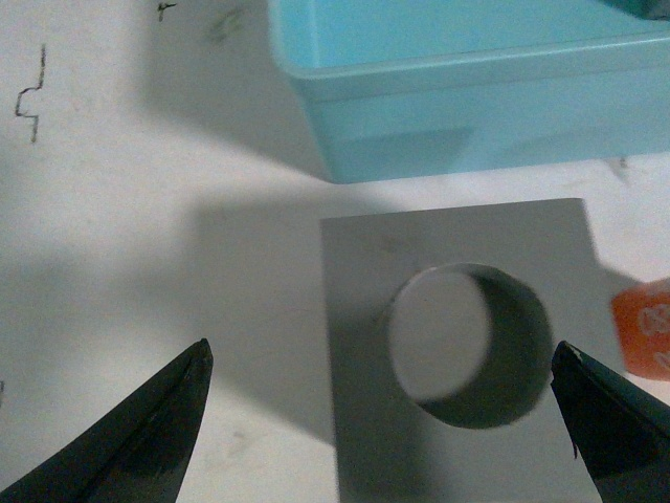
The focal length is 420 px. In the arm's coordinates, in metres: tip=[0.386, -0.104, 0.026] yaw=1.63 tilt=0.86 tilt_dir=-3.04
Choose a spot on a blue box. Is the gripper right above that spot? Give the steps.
Blue box: pixel (415, 88)
Going straight down, the gripper lands at: (366, 357)
Offset right in the picture ≈ 0.016 m
Offset up in the picture ≈ 0.084 m
Picture right, in the arm's axes = (cos(yaw), sin(yaw)) = (cos(1.63), sin(1.63)) = (-0.059, 0.998)
Picture up, in the arm's axes = (-sin(yaw), cos(yaw)) = (-0.998, -0.059)
Move = offset right * picture right + offset up * picture up = 0.016 * (-0.059, 0.998) + 0.084 * (-0.998, -0.059) = (-0.085, 0.011) m
Goal = tip + move = (0.386, -0.104) + (-0.085, 0.011) = (0.301, -0.093) m
Distance to move = sqrt((-0.085)^2 + 0.011^2) = 0.086 m
Lined up (within 0.02 m)? 0.086 >= 0.02, so no
